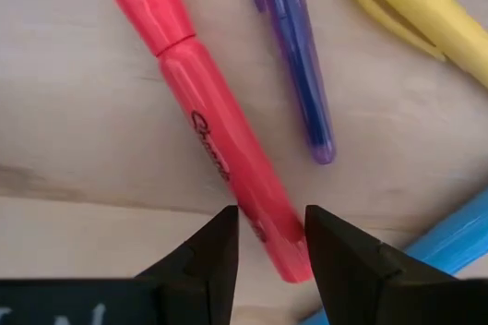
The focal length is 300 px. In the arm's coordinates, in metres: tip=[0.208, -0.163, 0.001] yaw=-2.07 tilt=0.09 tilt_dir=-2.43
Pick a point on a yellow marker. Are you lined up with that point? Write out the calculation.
Yellow marker: at (457, 46)
Spot straight below the gripper: (274, 221)
Offset right in the picture ~ 0.061 m
Offset up in the picture ~ 0.059 m
Picture right, in the arm's axes = (cos(yaw), sin(yaw)) = (cos(-2.07), sin(-2.07)) = (-0.479, -0.878)
Picture up, in the arm's axes = (-sin(yaw), cos(yaw)) = (0.878, -0.479)
Move = offset right * picture right + offset up * picture up = 0.061 * (-0.479, -0.878) + 0.059 * (0.878, -0.479) = (0.023, -0.082) m
Target = tip + move = (0.208, -0.163) + (0.023, -0.082) = (0.231, -0.245) m
Distance to move = sqrt(0.023**2 + (-0.082)**2) = 0.085 m
Lined up (within 0.02 m)? 0.085 >= 0.02, so no
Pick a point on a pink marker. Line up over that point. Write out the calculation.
Pink marker: at (226, 166)
Spot straight below the gripper: (274, 221)
Offset right in the picture ~ -0.017 m
Offset up in the picture ~ 0.021 m
Picture right, in the arm's axes = (cos(yaw), sin(yaw)) = (cos(-2.07), sin(-2.07)) = (-0.479, -0.878)
Picture up, in the arm's axes = (-sin(yaw), cos(yaw)) = (0.878, -0.479)
Move = offset right * picture right + offset up * picture up = -0.017 * (-0.479, -0.878) + 0.021 * (0.878, -0.479) = (0.027, 0.005) m
Target = tip + move = (0.208, -0.163) + (0.027, 0.005) = (0.235, -0.158) m
Distance to move = sqrt(0.027**2 + 0.005**2) = 0.027 m
Lined up before the move (within 0.02 m)? 0.027 >= 0.02, so no
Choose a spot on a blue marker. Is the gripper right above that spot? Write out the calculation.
Blue marker: at (466, 231)
Spot straight below the gripper: (274, 221)
Offset right in the picture ~ 0.073 m
Offset up in the picture ~ -0.006 m
Picture right, in the arm's axes = (cos(yaw), sin(yaw)) = (cos(-2.07), sin(-2.07)) = (-0.479, -0.878)
Picture up, in the arm's axes = (-sin(yaw), cos(yaw)) = (0.878, -0.479)
Move = offset right * picture right + offset up * picture up = 0.073 * (-0.479, -0.878) + (-0.006) * (0.878, -0.479) = (-0.040, -0.061) m
Target = tip + move = (0.208, -0.163) + (-0.040, -0.061) = (0.168, -0.224) m
Distance to move = sqrt((-0.040)**2 + (-0.061)**2) = 0.073 m
Lined up (within 0.02 m)? 0.073 >= 0.02, so no
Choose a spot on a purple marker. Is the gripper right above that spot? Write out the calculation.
Purple marker: at (300, 74)
Spot straight below the gripper: (274, 221)
Offset right in the picture ~ 0.009 m
Offset up in the picture ~ 0.050 m
Picture right, in the arm's axes = (cos(yaw), sin(yaw)) = (cos(-2.07), sin(-2.07)) = (-0.479, -0.878)
Picture up, in the arm's axes = (-sin(yaw), cos(yaw)) = (0.878, -0.479)
Move = offset right * picture right + offset up * picture up = 0.009 * (-0.479, -0.878) + 0.050 * (0.878, -0.479) = (0.040, -0.032) m
Target = tip + move = (0.208, -0.163) + (0.040, -0.032) = (0.248, -0.195) m
Distance to move = sqrt(0.040**2 + (-0.032)**2) = 0.051 m
Lined up (within 0.02 m)? 0.051 >= 0.02, so no
